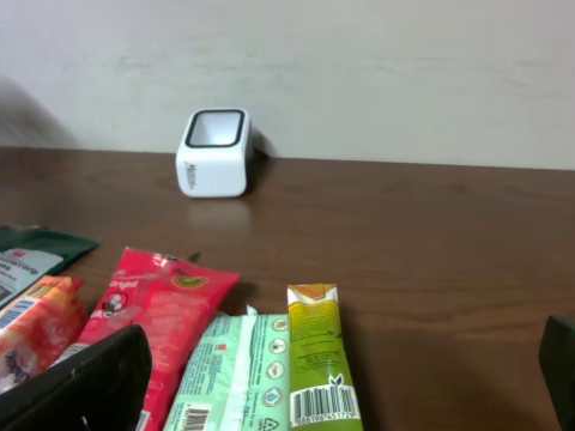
Next target the barcode at pixel (x=321, y=402): what gripper-frame move gets the fingertips there in mm? No need to be exact. Tell me briefly. Roughly 9 millimetres left, 100 millimetres down and 69 millimetres forward.
Between the orange packet at pixel (x=12, y=346) and the green packet at pixel (x=31, y=252), which sits closer to the tool tip? Tell me briefly. The nearer one: the orange packet.
